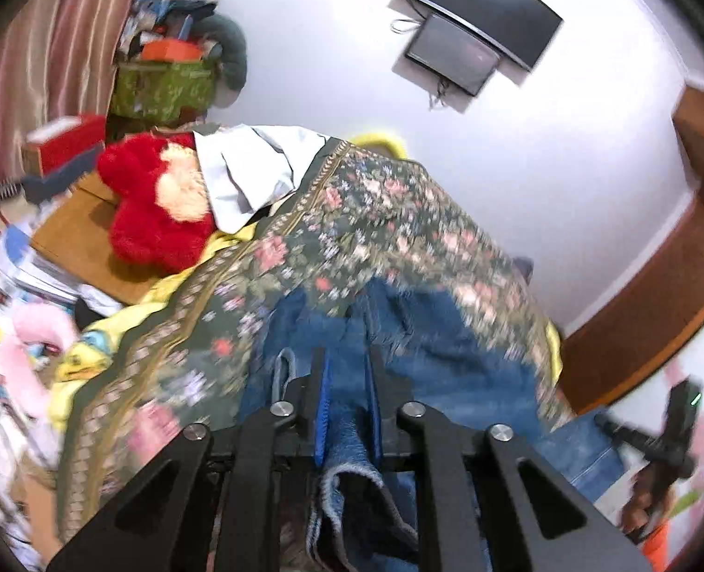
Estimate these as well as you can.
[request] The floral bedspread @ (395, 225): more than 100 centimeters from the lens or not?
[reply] No
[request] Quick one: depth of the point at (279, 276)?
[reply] 38.0 centimeters
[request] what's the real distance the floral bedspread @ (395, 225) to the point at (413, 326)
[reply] 29.2 centimeters
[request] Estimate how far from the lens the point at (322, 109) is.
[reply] 127.6 centimeters
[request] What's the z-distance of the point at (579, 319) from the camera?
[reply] 190.3 centimeters
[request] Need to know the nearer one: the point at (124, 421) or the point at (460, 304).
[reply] The point at (124, 421)
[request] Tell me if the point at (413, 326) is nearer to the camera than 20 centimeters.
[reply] No
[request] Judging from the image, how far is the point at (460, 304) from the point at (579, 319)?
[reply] 231.6 centimeters
